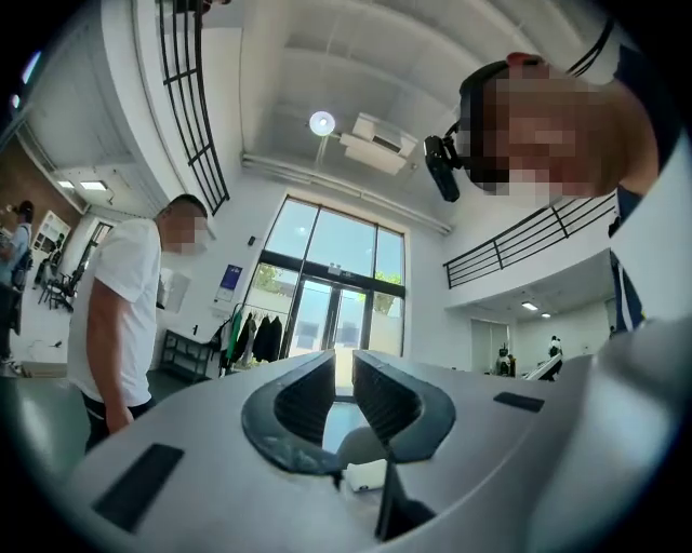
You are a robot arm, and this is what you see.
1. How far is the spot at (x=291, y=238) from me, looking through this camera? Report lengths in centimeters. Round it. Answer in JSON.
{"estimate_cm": 360}
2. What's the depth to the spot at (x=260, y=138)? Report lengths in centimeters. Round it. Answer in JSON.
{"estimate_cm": 314}
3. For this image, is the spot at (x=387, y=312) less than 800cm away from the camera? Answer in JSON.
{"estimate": true}
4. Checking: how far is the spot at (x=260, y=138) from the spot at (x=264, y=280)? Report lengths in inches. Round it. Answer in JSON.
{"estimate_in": 140}
